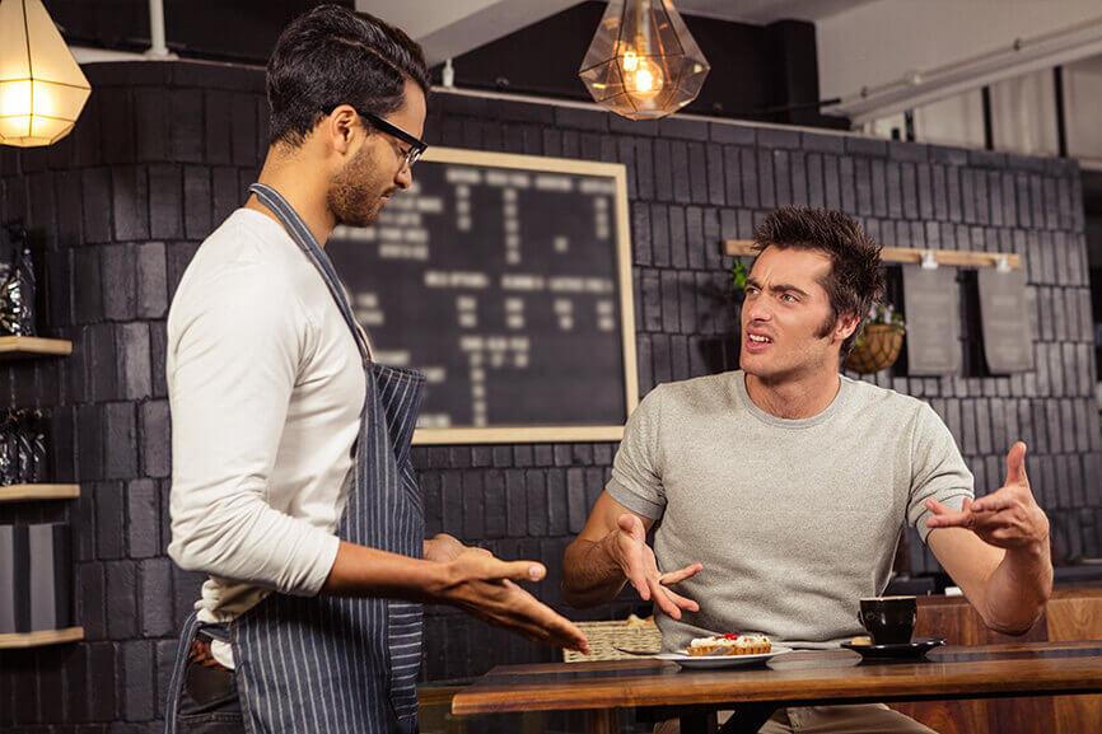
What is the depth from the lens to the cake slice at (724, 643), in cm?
229.9
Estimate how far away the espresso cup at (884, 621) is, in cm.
233.8
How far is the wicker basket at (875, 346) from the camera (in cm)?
660.5
